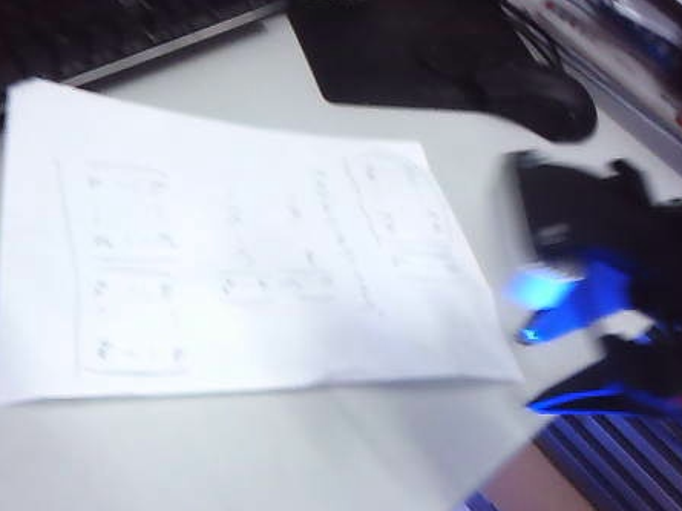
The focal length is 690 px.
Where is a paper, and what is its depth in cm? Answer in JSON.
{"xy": [186, 253], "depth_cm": 40.5}
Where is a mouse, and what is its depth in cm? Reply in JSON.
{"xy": [531, 94], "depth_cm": 58.0}
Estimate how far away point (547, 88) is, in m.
0.581
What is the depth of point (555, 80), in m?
0.586
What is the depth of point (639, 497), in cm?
122.8
